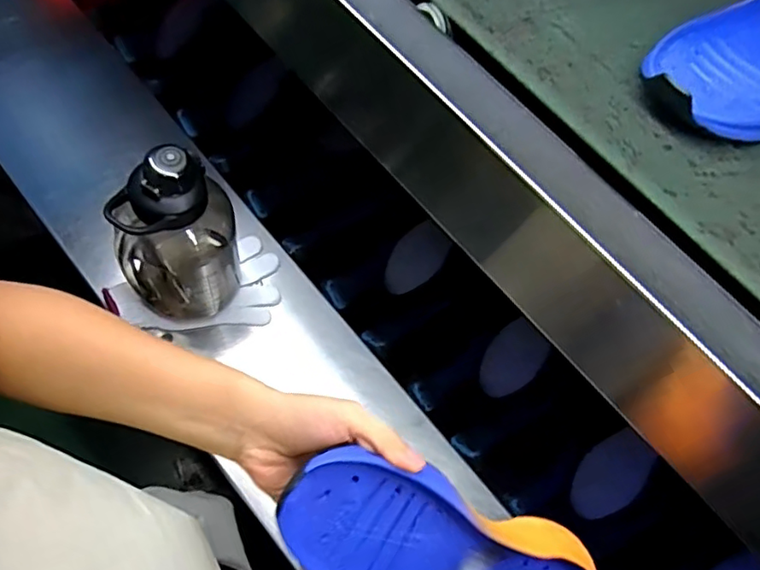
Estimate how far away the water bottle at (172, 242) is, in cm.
65.5
